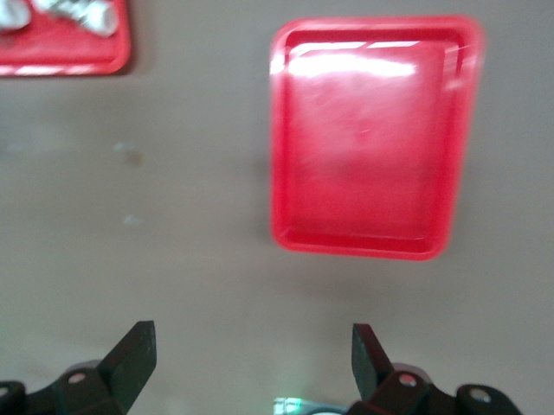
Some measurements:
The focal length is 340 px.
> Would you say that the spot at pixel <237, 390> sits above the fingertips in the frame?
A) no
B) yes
A
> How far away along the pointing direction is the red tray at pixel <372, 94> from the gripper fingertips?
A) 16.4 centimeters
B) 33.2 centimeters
B
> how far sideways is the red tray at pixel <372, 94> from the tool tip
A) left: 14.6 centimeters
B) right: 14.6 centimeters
B
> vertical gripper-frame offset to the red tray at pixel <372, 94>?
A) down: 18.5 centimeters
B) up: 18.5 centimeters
B
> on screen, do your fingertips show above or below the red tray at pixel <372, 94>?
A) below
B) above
A
